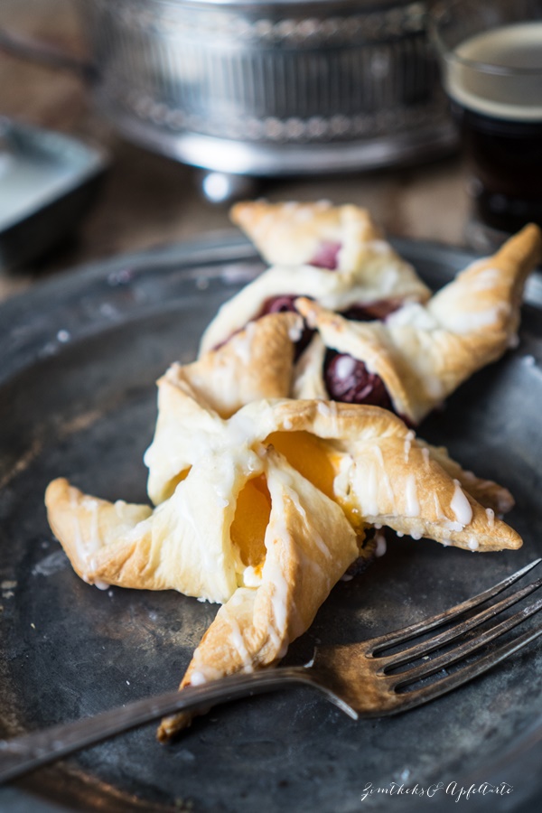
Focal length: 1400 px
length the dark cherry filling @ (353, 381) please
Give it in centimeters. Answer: Around 2.2 centimetres, longest side.
